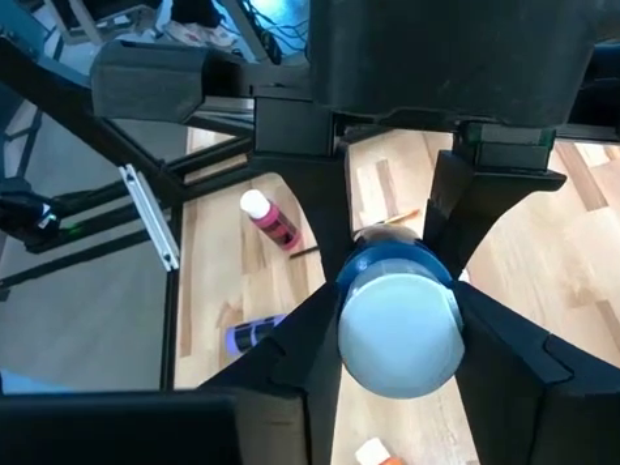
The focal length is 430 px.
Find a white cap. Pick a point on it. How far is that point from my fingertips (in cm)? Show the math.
Where the fingertips would meet: at (404, 302), depth ~ 10.9 cm
White cap: at (401, 345), depth ~ 8.9 cm
Forward = object depth - fingertip depth = 8.9 - 10.9 = -2.0 cm
Right of the fingertips ~ -0.3 cm
Down from the fingertips ~ 0.6 cm
Total distance = sqrt(forward**2 + right**2 + down**2) = sqrt((-2.0)**2 + (-0.3)**2 + 0.6**2) = 2.1 cm
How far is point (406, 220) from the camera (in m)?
0.516
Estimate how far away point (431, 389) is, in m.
0.091
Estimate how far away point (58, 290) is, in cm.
181.8
